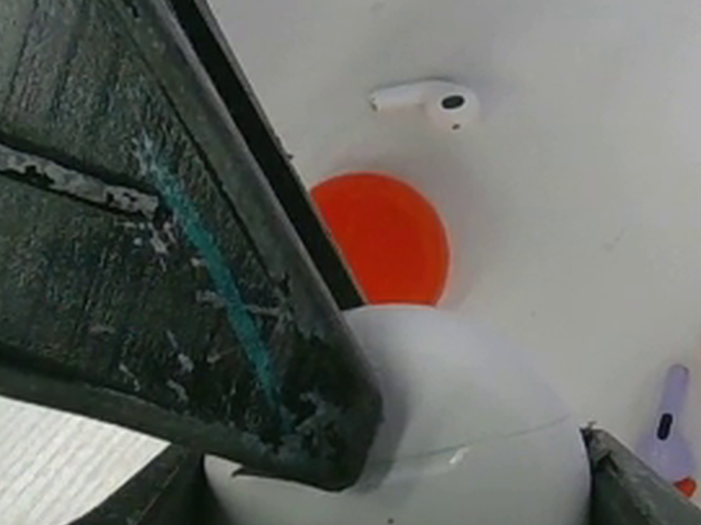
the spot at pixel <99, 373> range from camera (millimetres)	110
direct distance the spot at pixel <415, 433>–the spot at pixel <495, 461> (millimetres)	10
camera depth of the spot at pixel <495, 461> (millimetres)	116
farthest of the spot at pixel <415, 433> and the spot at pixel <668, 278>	spot at pixel <668, 278>
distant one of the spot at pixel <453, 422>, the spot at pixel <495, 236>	spot at pixel <495, 236>
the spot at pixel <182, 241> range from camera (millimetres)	109
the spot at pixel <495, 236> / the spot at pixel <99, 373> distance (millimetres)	200
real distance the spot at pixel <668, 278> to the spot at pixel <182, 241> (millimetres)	211
